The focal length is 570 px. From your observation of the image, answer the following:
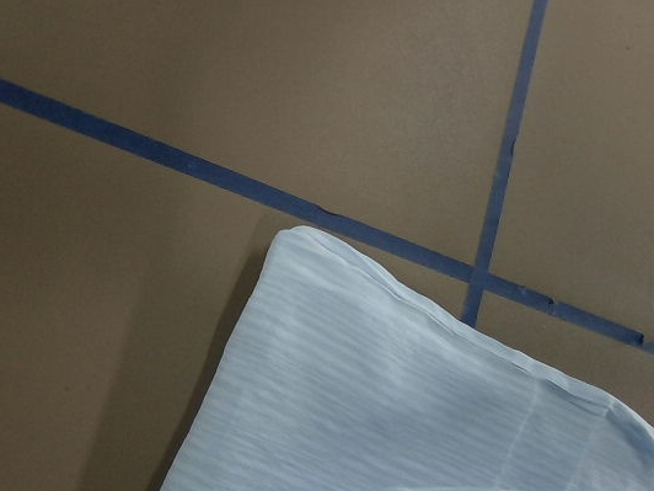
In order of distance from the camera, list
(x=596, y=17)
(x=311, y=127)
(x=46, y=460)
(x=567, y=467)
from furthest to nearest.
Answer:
1. (x=596, y=17)
2. (x=567, y=467)
3. (x=311, y=127)
4. (x=46, y=460)

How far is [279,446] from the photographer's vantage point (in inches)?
10.55

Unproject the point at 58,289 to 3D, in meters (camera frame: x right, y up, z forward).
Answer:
(-0.116, -0.019, 0.249)

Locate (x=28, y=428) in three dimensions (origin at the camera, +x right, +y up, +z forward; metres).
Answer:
(-0.124, -0.076, 0.239)

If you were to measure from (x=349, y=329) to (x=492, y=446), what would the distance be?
104 mm

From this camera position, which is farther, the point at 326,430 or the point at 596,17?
the point at 596,17

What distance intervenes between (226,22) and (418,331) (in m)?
0.18

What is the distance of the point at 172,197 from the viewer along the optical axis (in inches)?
10.61

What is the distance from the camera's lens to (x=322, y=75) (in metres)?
0.30

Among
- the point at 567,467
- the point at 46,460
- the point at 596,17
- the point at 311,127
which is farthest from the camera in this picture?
the point at 596,17

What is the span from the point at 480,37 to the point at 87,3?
0.698ft

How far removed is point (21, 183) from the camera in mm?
249

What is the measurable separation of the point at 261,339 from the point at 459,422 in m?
0.12

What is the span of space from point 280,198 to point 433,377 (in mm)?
122

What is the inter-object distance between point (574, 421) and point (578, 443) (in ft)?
0.04

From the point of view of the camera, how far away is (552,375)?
0.32 meters

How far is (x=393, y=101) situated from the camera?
314 mm

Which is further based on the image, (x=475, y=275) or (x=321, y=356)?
(x=475, y=275)

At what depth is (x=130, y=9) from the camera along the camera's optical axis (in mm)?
273

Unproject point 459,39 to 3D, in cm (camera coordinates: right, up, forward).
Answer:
(7.7, 11.9, 33.3)

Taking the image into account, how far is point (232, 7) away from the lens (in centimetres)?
29.0

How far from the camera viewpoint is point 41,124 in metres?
0.25

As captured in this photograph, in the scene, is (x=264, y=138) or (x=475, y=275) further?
(x=475, y=275)
